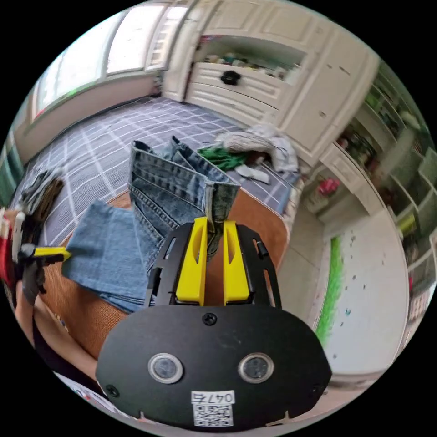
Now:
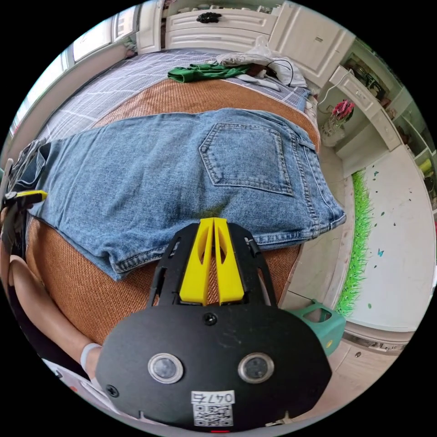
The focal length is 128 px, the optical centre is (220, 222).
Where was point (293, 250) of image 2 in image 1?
hidden
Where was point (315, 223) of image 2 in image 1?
hidden
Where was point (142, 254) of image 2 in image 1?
hidden
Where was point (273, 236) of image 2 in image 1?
hidden
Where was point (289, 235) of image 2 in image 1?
hidden
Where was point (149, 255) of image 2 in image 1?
hidden
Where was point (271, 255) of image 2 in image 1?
hidden
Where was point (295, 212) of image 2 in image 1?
hidden
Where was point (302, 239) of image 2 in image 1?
hidden
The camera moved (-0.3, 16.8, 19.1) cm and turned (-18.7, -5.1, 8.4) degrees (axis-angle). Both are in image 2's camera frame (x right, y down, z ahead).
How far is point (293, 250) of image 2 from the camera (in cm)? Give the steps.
Match in image 1: hidden, so can't triangulate
Estimated depth ≈ 21.4 cm
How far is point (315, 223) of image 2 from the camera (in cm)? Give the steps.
Match in image 1: hidden, so can't triangulate
Estimated depth ≈ 20.2 cm
